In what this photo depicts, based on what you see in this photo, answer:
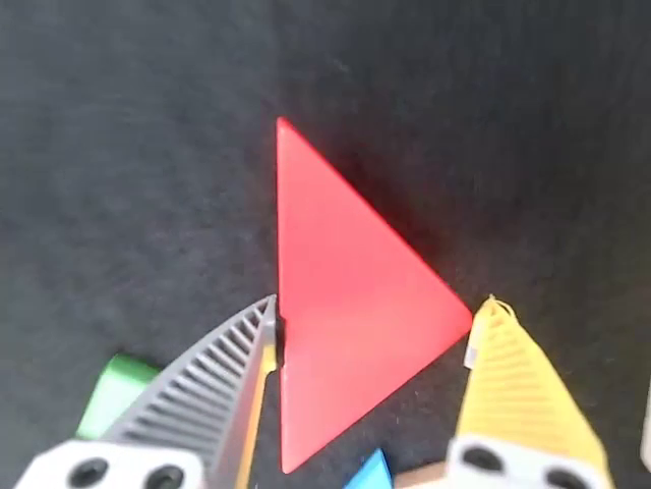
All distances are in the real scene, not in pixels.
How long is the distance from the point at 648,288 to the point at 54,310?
178 mm

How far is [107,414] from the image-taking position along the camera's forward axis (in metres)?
0.157

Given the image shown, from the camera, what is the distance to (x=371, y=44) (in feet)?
0.345

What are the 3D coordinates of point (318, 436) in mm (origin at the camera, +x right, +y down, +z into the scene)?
(1, 61, 142)

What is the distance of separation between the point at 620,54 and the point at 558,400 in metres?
0.079

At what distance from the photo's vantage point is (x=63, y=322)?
0.466ft

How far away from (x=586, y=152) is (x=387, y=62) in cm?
5.6

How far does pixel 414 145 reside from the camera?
11.6 centimetres

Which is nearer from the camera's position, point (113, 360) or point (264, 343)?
point (264, 343)

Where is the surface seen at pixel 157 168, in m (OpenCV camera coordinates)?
(-0.040, -0.018, 0.118)

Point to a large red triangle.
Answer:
(346, 294)

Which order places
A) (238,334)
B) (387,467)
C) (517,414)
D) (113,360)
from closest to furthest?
(517,414) → (238,334) → (113,360) → (387,467)

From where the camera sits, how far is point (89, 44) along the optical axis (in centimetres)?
10.4

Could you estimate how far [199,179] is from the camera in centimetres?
12.0

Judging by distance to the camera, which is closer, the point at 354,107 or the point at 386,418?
the point at 354,107

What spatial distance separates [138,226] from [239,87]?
48mm

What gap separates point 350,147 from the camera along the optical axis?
4.61 inches

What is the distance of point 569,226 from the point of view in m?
0.128
